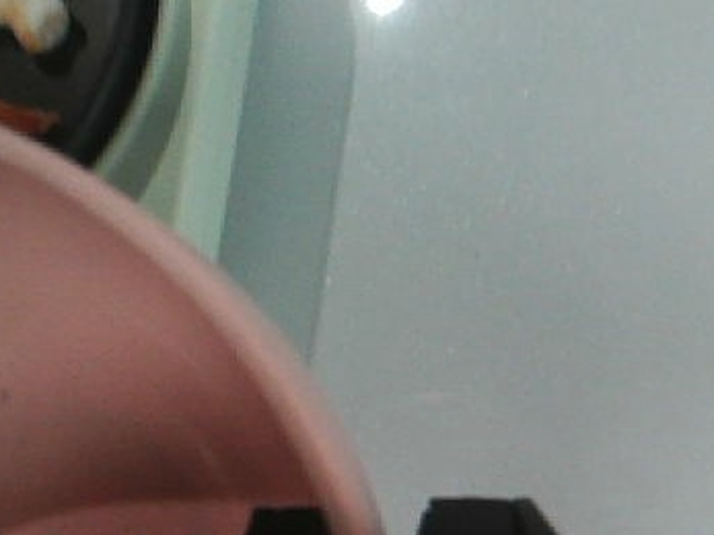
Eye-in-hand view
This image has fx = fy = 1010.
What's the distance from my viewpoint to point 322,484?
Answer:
The distance from the camera to point 322,484 comes out to 10.9 cm.
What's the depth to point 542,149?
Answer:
In this image, the depth of point 542,149 is roughly 29.7 cm.
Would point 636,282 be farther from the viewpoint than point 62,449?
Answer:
Yes
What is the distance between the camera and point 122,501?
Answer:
The distance from the camera to point 122,501 is 15.5 cm.
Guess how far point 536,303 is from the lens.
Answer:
The z-distance from the camera to point 536,303 is 28.7 cm.
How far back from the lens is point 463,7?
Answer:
Point 463,7 appears at a camera distance of 31.3 cm.
